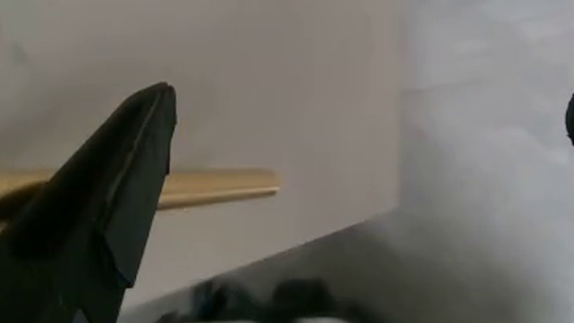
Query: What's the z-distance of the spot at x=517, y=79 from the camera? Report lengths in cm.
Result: about 68.7 centimetres
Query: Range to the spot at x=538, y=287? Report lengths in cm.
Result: about 67.3 centimetres
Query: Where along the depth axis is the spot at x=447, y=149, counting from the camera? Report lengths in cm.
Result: about 72.2 centimetres
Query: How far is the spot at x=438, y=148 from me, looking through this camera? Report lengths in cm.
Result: about 72.8 centimetres
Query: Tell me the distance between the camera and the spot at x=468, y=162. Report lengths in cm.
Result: about 71.0 centimetres
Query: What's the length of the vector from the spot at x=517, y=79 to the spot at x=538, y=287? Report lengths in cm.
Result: about 28.1 centimetres
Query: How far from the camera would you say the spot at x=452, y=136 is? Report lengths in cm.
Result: about 72.0 centimetres
